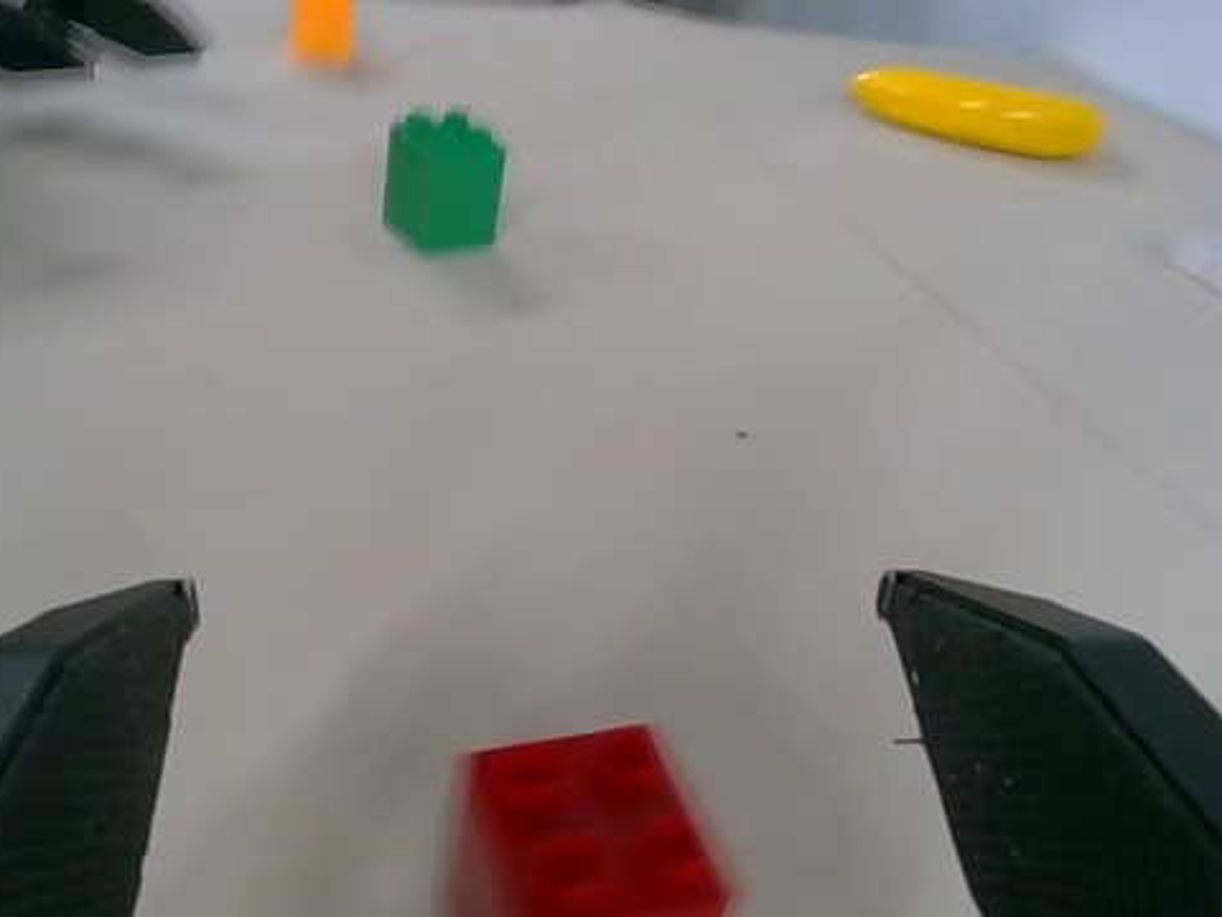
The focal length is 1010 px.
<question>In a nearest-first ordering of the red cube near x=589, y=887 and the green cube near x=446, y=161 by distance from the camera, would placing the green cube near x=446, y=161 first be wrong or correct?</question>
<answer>wrong</answer>
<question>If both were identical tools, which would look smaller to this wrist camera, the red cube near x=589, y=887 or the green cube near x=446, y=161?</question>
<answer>the green cube</answer>
